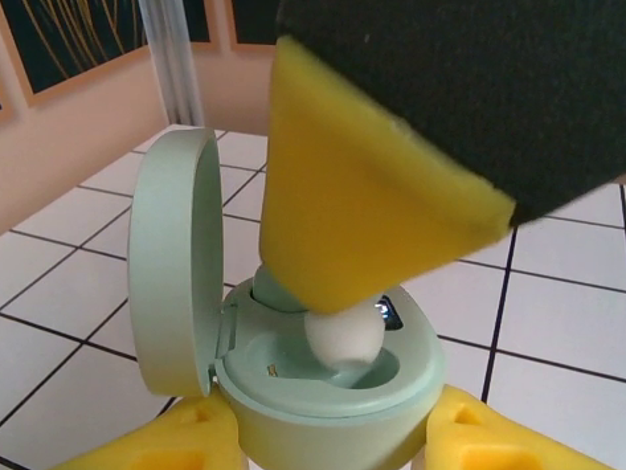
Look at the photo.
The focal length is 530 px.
depth of the surface at <340, 236>:
7.2 cm
the surface at <154, 130>-the mint-green pebble-shaped plastic charging case located at <406, 377> closer to camera:
The mint-green pebble-shaped plastic charging case located at <406, 377>
viewer distance to the pale mint bead-like plastic earbud located at <342, 339>:
8.3 cm
foreground pick, the surface at <387, 119> vs the surface at <339, 342>:
The surface at <387, 119>
farther target (the surface at <266, 101>, the surface at <380, 242>):
The surface at <266, 101>
viewer distance to the surface at <295, 306>:
9.9 cm
